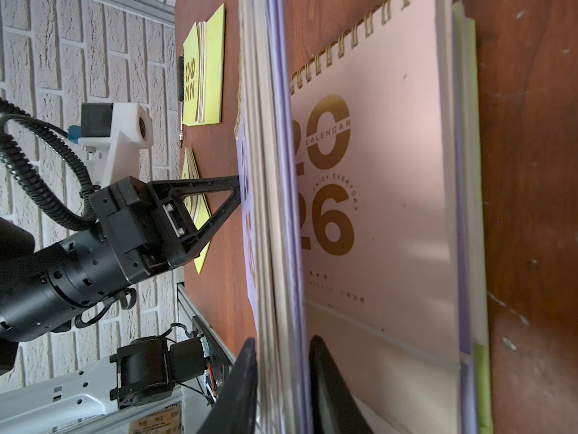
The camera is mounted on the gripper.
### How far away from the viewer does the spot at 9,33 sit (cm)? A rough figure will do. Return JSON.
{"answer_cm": 51}

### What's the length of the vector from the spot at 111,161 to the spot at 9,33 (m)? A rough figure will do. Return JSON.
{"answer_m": 0.64}

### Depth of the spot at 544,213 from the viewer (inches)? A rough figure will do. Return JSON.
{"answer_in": 4}

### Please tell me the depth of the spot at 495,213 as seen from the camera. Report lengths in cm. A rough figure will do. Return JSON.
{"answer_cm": 10}

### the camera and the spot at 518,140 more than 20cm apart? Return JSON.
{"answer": false}

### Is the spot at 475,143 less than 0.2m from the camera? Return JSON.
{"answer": true}

